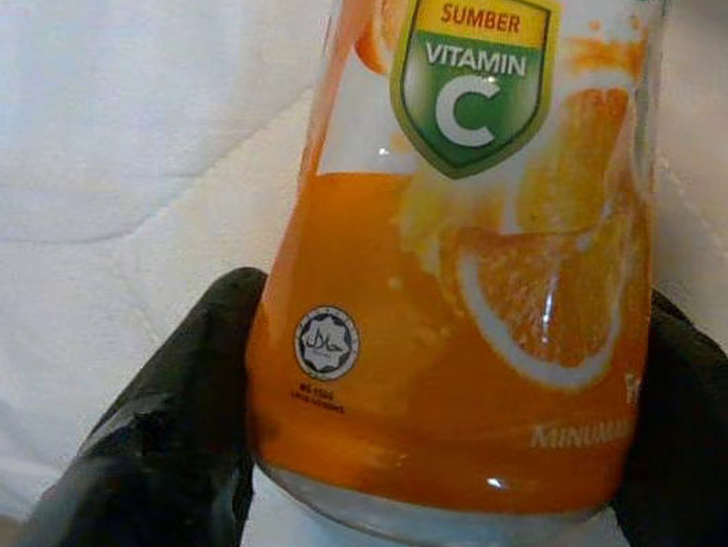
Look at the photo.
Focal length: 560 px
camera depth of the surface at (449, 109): 2.4 in
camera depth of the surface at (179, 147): 4.8 in
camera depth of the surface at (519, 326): 2.4 in
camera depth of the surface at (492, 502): 2.4 in
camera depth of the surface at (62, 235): 5.3 in
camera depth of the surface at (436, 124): 2.4 in
